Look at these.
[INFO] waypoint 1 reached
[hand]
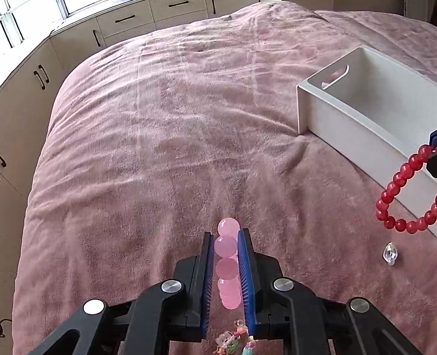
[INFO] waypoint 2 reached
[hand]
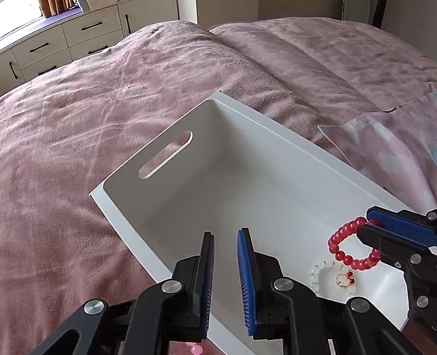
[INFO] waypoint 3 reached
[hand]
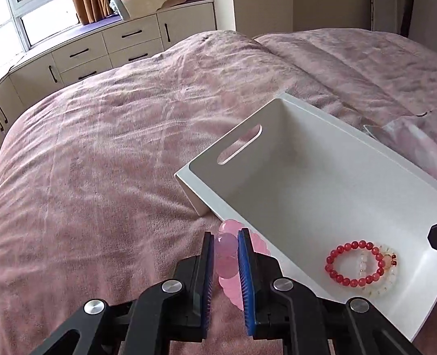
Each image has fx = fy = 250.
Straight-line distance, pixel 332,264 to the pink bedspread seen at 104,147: 426 millimetres.
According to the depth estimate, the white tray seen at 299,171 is 360 millimetres from the camera.
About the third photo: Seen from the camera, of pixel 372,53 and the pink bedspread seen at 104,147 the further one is pixel 372,53.
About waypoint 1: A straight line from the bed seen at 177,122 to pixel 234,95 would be 117 millimetres long.
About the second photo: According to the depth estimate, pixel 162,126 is 389 millimetres from the camera.
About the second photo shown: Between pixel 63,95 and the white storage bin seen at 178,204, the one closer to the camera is the white storage bin seen at 178,204.
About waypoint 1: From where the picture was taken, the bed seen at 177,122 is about 419 millimetres away.
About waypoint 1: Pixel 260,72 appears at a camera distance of 484 millimetres.
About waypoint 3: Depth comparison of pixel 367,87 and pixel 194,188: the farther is pixel 367,87.
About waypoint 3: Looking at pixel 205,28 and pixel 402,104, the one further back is pixel 205,28.
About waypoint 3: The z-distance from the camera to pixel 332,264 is 265 millimetres.
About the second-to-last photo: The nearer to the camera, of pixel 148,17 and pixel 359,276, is pixel 359,276.
